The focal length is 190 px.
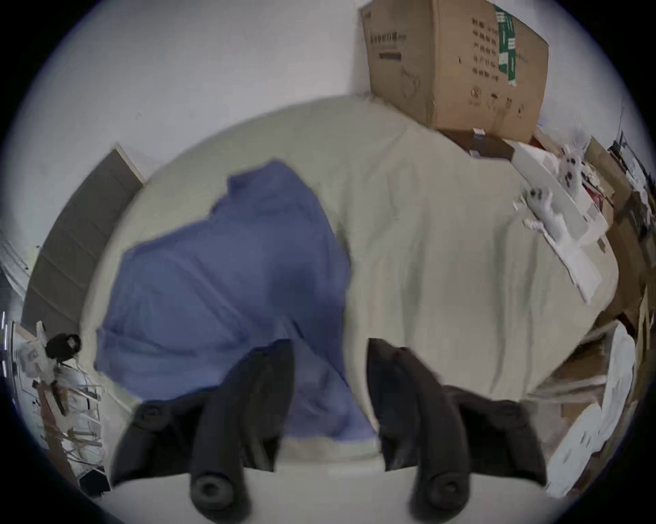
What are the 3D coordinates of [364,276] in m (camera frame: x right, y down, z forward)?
(0.045, 0.017, 0.235)

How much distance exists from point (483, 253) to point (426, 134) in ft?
1.268

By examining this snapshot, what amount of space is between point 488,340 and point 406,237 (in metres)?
0.172

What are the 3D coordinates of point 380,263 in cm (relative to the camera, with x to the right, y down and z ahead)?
(6.6, 0.2, 24.0)

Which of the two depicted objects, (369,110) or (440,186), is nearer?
(440,186)

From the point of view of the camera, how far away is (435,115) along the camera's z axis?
0.384 m

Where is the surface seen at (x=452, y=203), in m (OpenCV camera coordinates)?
(0.207, -0.098, 0.270)

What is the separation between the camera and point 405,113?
0.510 meters

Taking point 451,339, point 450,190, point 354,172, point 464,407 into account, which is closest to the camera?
point 464,407

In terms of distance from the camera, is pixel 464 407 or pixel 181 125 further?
pixel 181 125

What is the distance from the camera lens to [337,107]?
1.996 feet

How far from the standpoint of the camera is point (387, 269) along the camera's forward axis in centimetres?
23.4

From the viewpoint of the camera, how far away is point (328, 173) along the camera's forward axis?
35.8 cm

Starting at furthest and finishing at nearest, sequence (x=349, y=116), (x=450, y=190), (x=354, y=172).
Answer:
(x=349, y=116)
(x=354, y=172)
(x=450, y=190)

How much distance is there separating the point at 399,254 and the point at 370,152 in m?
0.269

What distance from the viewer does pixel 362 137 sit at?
42.3 cm

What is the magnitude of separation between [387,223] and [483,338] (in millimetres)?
201

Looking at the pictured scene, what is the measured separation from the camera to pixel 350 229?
27.6cm

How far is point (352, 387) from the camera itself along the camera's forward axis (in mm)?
172

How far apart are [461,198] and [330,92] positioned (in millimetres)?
911

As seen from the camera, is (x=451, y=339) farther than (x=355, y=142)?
No

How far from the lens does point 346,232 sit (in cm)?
27.4

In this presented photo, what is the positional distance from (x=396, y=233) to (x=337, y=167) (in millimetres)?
200
